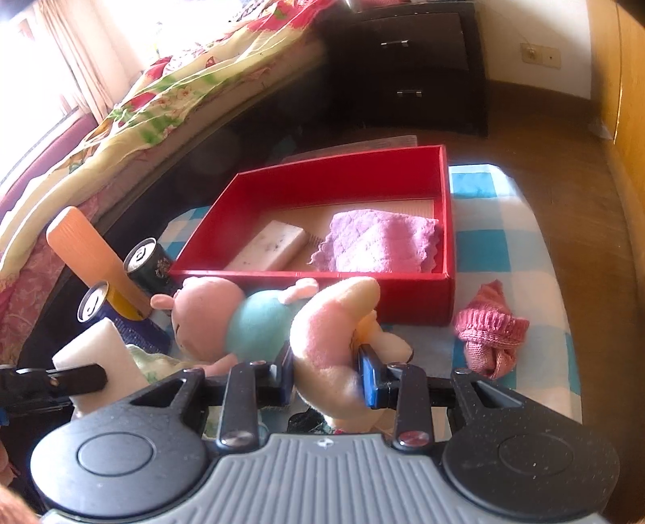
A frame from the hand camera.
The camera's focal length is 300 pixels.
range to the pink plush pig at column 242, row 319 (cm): 22.6
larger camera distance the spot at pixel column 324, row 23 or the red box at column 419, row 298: spot at pixel column 324, row 23
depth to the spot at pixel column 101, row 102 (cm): 184.9
